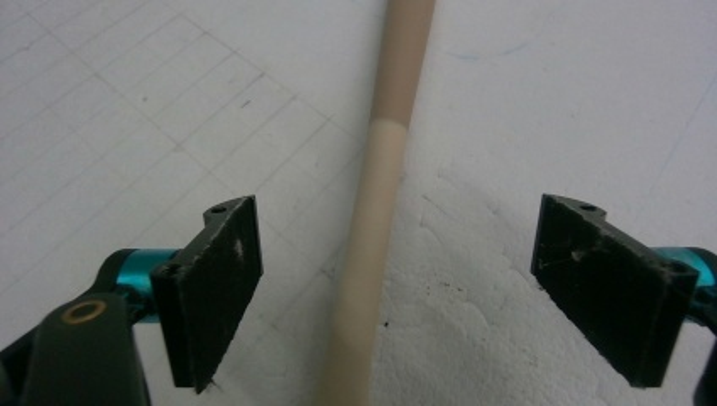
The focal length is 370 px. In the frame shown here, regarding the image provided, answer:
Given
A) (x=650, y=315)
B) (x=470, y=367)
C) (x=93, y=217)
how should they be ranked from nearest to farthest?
(x=650, y=315), (x=470, y=367), (x=93, y=217)

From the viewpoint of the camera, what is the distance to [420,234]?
0.130 m

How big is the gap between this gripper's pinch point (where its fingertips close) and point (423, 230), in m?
0.023

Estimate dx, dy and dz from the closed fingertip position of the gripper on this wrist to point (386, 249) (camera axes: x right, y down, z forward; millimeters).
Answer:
(1, 8, 15)

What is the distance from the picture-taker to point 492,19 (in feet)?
0.561

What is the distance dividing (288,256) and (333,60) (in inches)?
3.55

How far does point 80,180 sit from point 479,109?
0.161 meters

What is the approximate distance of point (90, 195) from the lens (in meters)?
0.138

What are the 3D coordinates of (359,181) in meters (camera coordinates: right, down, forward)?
(0.001, -0.008, 0.139)

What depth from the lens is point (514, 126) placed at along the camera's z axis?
0.148 m

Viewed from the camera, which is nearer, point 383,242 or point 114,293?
point 114,293

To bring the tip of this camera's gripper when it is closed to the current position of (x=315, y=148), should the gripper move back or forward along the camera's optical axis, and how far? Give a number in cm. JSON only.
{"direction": "forward", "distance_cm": 3.3}

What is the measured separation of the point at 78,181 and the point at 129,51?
0.218ft

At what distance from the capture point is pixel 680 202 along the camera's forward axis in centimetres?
13.4

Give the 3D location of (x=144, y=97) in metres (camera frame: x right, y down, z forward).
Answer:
(-0.091, -0.045, 0.156)

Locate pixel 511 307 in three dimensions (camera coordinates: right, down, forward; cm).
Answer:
(5.0, 3.4, 12.0)

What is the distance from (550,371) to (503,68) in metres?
0.120

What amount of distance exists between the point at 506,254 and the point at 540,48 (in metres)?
0.100

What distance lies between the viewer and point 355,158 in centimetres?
14.3

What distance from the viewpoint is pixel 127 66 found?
0.163 meters

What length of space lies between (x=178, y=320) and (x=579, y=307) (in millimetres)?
81

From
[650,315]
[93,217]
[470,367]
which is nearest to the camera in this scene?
[650,315]

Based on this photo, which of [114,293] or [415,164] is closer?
[114,293]

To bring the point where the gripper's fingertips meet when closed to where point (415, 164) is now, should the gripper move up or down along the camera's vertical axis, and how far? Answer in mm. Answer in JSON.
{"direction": "up", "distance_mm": 23}

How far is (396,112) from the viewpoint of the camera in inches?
5.84

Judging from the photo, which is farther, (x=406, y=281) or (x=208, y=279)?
(x=406, y=281)

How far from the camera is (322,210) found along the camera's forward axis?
13.4cm
